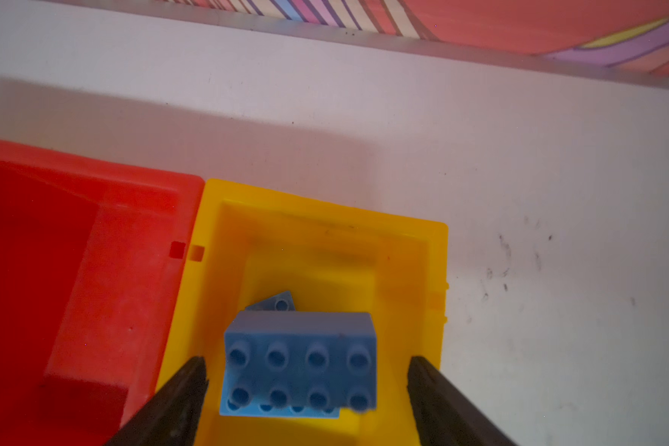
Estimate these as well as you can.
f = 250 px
In image coordinates, must the blue lego brick at pixel x=301, y=358 move up or down to reach the yellow container at pixel x=326, y=262?

Up.

Looking at this shot, is the yellow container at pixel x=326, y=262 on the left side of the fingertips?

Nope.

